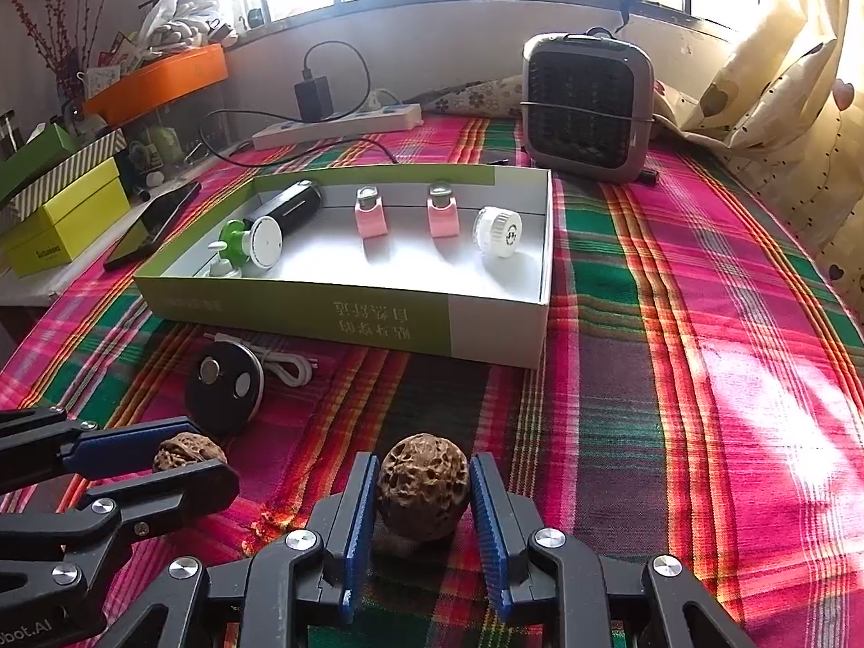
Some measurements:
Query: The walnut at 424,474 narrower than 1cm? (yes/no)
Result: No.
Query: quick depth q: does the green-edged box at 407,289 need to go farther from the cam or closer to the cam to get to the black phone at 151,229?
Result: Farther.
Query: Moving the walnut at 424,474 toward the orange tray at 172,79: is that a move to the left or to the right in this view?
Result: Left.
Query: Horizontal position check: is the black phone at 151,229 right or left of the walnut at 424,474 in the image?
Result: Left.
Query: Pretend the robot grabs the green-edged box at 407,289 and brings it to the black phone at 151,229. Does the gripper carry it left or right in the frame?
Result: Left.
Query: To reach the black phone at 151,229, which vertical direction in the picture must the walnut at 424,474 travel?
Result: Up.
Query: which direction in depth does the green-edged box at 407,289 travel to get to the walnut at 424,474: farther from the camera or closer to it?
Result: Closer.
Query: From the camera's point of view, does the walnut at 424,474 need to move closer or farther to get to the orange tray at 172,79?
Result: Farther.
